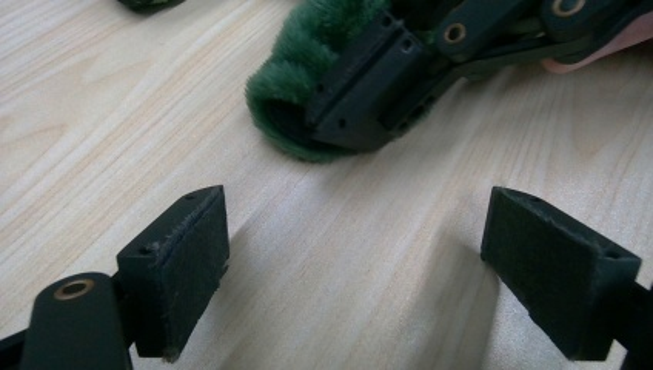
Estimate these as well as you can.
What's the depth to pixel [572, 119]? [mm] Answer: 128
What's the depth to the cloth at [298, 70]? [mm] Answer: 100
What's the depth to pixel [572, 74]? [mm] Answer: 139
What's the depth to pixel [162, 164]? [mm] Answer: 119
